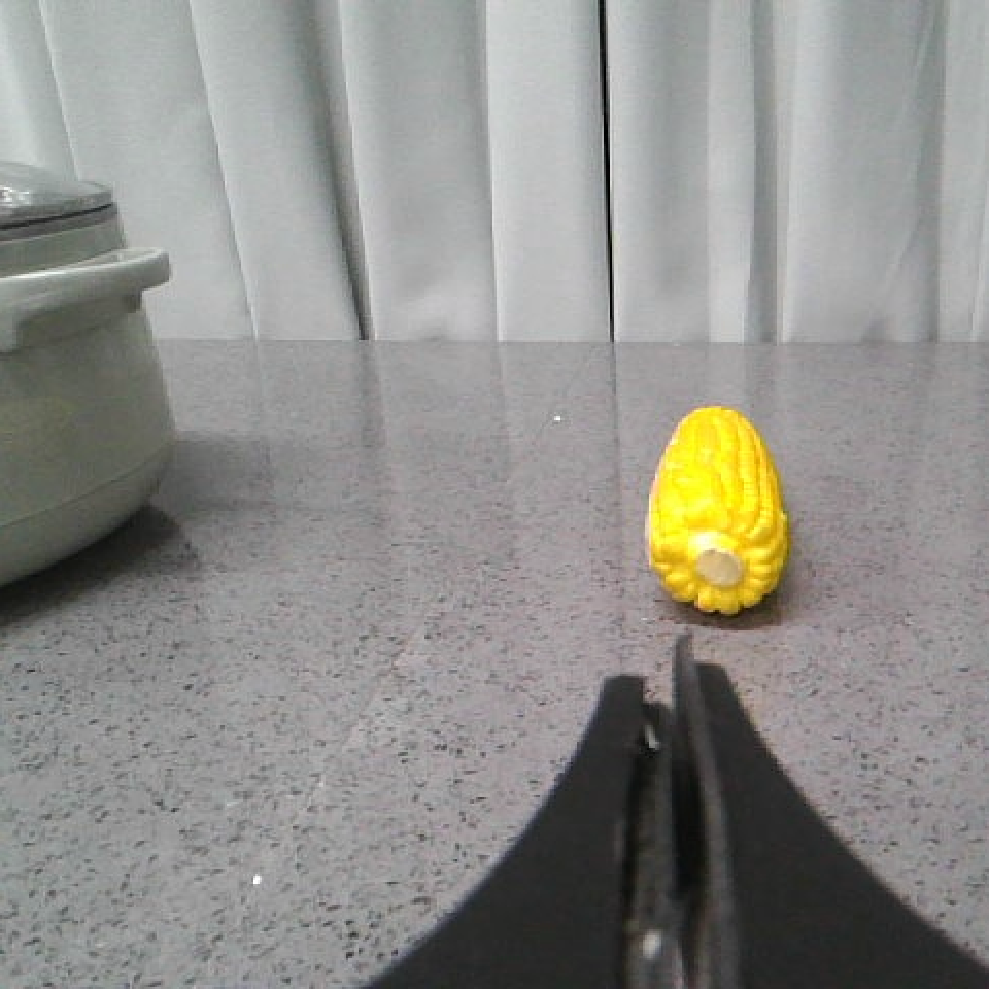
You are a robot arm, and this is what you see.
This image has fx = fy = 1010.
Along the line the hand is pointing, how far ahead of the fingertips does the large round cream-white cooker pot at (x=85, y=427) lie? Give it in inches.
10.6 inches
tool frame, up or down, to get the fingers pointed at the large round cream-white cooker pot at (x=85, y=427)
down
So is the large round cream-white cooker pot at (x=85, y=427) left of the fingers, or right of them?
left
